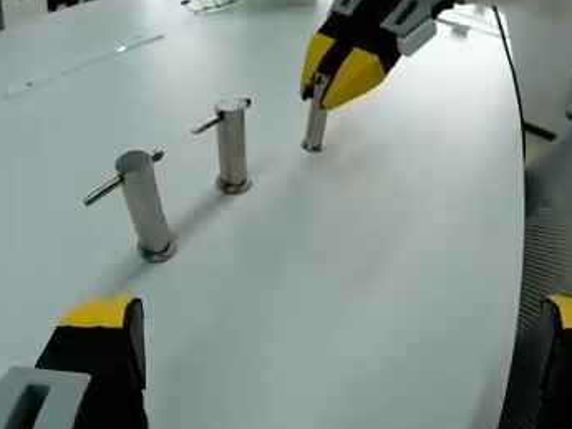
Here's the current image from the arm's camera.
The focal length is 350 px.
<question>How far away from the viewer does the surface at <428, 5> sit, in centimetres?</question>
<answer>I'd say 19.3cm.</answer>
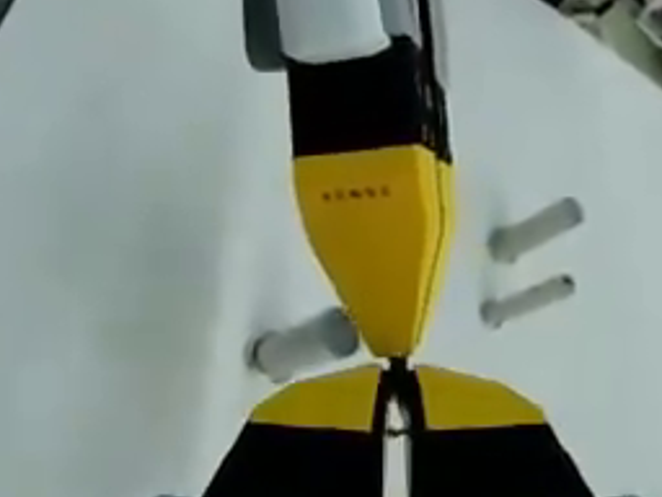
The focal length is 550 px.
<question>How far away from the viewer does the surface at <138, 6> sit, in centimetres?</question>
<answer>I'd say 27.8cm.</answer>
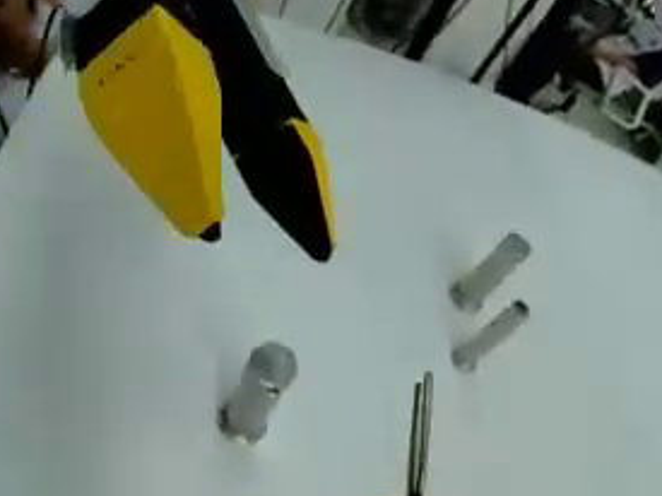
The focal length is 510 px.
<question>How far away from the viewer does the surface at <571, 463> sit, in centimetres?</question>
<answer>I'd say 29.0cm.</answer>
